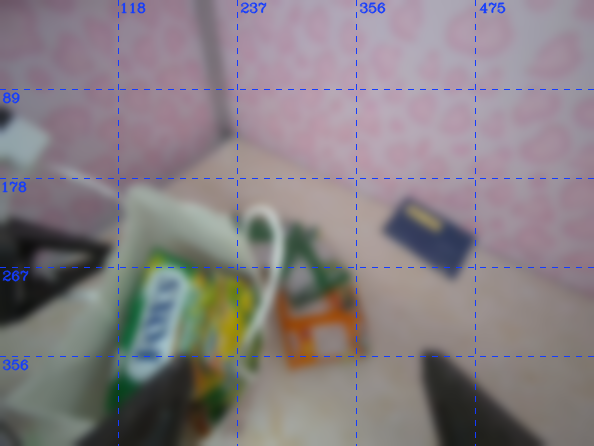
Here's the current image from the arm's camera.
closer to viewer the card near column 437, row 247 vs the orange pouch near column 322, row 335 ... The orange pouch.
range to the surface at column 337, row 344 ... 412 millimetres.
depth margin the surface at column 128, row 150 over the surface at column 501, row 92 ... 188 millimetres.
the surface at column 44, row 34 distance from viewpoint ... 433 millimetres.
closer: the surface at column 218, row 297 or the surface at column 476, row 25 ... The surface at column 218, row 297.
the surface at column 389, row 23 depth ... 470 millimetres.
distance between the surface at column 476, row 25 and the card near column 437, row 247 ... 404 millimetres.
